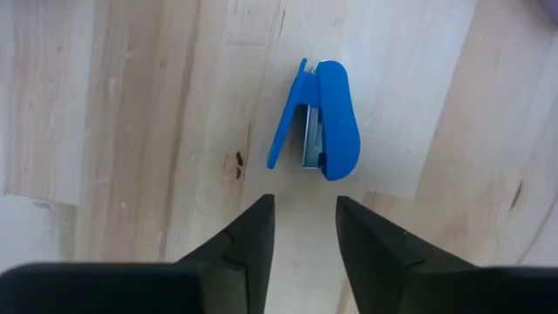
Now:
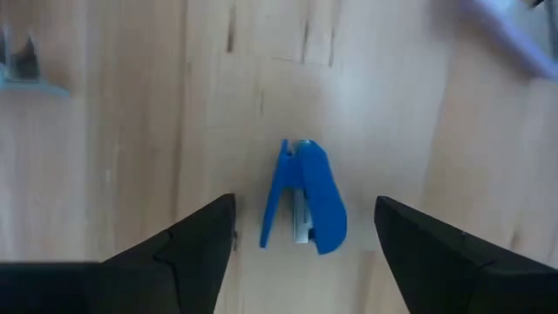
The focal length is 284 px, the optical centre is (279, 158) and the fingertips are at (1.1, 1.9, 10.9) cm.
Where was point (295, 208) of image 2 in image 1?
[307, 130]
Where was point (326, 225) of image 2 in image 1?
[338, 150]
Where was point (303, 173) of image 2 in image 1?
[320, 91]
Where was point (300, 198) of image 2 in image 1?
[314, 118]
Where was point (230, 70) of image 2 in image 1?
out of view
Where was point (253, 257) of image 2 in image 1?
[259, 180]
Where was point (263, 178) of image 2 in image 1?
[277, 102]
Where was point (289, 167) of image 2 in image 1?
[307, 83]
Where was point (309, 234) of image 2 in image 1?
[320, 159]
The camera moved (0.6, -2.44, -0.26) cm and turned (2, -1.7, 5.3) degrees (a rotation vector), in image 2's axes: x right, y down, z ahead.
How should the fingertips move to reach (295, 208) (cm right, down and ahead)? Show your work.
In image 1: (307, 130)
Lens distortion: small
Without the rotation = (307, 130) rotated by (-2, 1.7, -5.3) degrees = (313, 137)
Shift in y = 137 - 208 = -71 px
Pixels from centre = 137 - 158 = -21 px
Depth = (focal length * move down - pixels from centre * move ahead) / shift = (284 * (-2.44) - (-21) * (-0.26)) / (-71) = (-692.96 - 5.46) / (-71) = -698.42 / (-71) = 9.8 cm
Right of the camera = (x - centre x) * depth / focal length = (295 - 279) * 9.8 / 284 = 0.6 cm
Down from the camera = (y - centre y) * depth / focal length = (208 - 158) * 9.8 / 284 = 1.7 cm
Offset = (right, down, depth) - fingertips = (0.6, 1.7, 9.8) - (1.1, 1.9, 10.9) = (-0.5, -0.2, -1.1) cm
Would the fingertips close on that exact spot? yes
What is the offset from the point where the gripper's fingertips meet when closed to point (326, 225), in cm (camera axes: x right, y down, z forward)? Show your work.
In image 1: (338, 150)
Lens distortion: small
Without the rotation = (338, 150) rotated by (-2, 1.7, -5.3) degrees = (346, 154)
Shift in y = 154 - 225 = -71 px
Pixels from centre = 154 - 158 = -4 px
Depth = (focal length * move down - pixels from centre * move ahead) / shift = (284 * (-2.44) - (-4) * (-0.26)) / (-71) = (-692.96 - 1.04) / (-71) = -694 / (-71) = 9.8 cm
Right of the camera = (x - centre x) * depth / focal length = (326 - 279) * 9.8 / 284 = 1.6 cm
Down from the camera = (y - centre y) * depth / focal length = (225 - 158) * 9.8 / 284 = 2.3 cm
Offset = (right, down, depth) - fingertips = (1.6, 2.3, 9.8) - (1.1, 1.9, 10.9) = (0.5, 0.4, -1.1) cm
Would the fingertips close on that exact spot? yes
